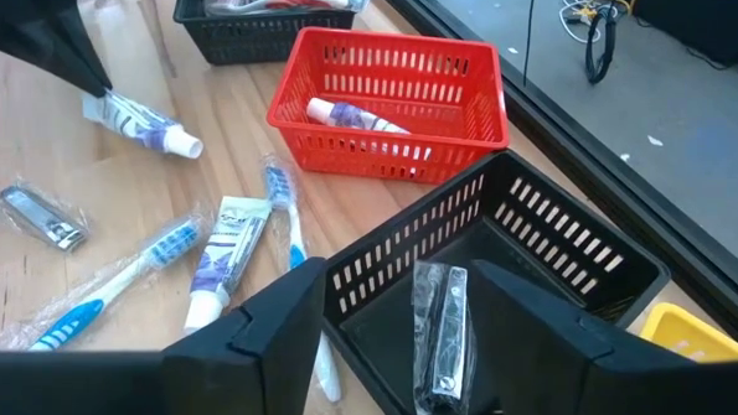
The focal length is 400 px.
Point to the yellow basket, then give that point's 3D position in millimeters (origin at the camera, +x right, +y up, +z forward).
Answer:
[691,338], at (149, -61, 185)

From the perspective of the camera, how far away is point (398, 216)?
0.696 ft

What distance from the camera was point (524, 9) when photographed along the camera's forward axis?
78.84 inches

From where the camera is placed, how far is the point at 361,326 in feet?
0.761

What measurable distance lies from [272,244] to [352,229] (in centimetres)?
5.4

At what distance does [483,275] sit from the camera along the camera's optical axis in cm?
9.5

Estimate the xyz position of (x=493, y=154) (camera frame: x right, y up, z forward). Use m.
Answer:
(0.075, 0.032, 0.243)

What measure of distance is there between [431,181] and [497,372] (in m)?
0.209

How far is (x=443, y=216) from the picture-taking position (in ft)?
0.784

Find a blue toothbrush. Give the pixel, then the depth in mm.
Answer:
(109, 288), 235 mm

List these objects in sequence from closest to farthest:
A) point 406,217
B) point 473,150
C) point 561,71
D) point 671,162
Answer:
point 406,217, point 473,150, point 671,162, point 561,71

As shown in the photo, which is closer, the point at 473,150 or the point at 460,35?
the point at 473,150

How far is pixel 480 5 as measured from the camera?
2023 millimetres

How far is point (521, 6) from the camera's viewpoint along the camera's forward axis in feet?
6.624

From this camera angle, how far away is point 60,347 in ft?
0.718

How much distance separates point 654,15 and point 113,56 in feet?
7.464

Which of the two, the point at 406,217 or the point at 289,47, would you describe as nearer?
the point at 406,217

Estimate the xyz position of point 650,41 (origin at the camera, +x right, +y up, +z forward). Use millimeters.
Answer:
(1298, 765, 1837)

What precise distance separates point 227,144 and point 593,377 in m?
0.303
